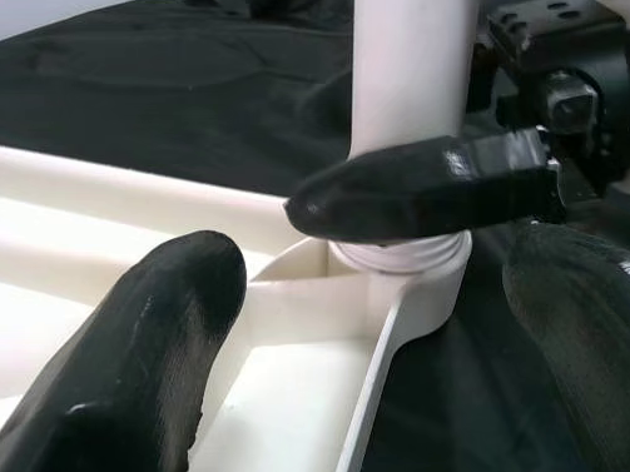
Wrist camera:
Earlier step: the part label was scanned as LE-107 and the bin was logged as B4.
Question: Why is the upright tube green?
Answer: It's white, not green.

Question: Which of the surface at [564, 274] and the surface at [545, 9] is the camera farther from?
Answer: surface at [545, 9]

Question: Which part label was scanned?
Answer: The scanned part label was LE-107.

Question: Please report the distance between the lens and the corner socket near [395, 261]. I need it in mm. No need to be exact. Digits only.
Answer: 176

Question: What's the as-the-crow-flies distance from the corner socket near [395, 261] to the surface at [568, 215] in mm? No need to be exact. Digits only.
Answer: 58

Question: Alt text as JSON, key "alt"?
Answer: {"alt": "Black robotic fingers near an upright tube at the corner of a white plastic piece"}

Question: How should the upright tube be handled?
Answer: Grip it gently and keep it straight.

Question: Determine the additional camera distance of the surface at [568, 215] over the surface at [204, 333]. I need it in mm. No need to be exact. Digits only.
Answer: 57

